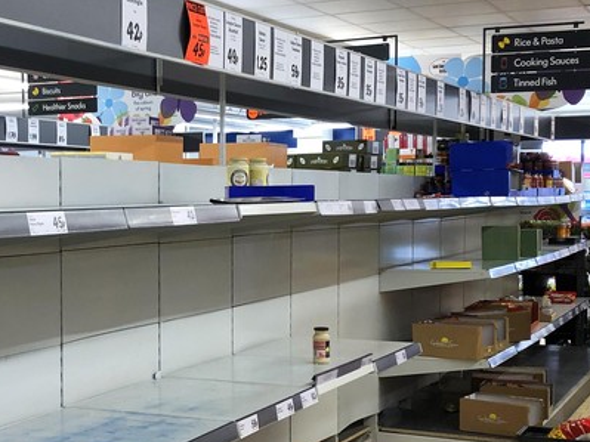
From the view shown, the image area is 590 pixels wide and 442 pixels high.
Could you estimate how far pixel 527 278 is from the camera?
936 cm

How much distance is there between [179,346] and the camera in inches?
169

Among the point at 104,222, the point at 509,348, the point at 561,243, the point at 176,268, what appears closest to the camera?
the point at 104,222

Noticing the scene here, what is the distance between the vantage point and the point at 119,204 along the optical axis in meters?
3.81

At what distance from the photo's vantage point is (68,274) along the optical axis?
3553 mm

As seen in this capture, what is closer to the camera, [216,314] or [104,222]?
[104,222]

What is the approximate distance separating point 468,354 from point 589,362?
324 centimetres

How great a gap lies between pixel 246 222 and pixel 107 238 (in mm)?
546

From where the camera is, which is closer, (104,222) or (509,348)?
(104,222)

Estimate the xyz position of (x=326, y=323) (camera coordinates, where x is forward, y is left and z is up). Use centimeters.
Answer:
(580, -17, -57)

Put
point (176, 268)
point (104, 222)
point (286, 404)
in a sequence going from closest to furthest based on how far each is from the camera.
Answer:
1. point (104, 222)
2. point (286, 404)
3. point (176, 268)

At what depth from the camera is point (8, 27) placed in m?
3.39

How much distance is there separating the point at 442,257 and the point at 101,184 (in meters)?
4.64

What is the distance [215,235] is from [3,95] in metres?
15.0

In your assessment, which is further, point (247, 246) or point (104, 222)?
point (247, 246)

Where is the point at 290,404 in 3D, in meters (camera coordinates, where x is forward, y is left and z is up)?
(3.67, 0.02, -0.65)

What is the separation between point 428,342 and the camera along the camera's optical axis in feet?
20.4

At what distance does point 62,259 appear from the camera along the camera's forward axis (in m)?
3.51

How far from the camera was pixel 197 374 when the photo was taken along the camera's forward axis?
4.17 m

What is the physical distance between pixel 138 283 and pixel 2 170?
0.95m

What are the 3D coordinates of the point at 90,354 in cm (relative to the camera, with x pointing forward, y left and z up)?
(367, 74, -48)

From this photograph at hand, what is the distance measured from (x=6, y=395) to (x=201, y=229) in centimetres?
138

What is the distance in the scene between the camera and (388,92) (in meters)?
6.89
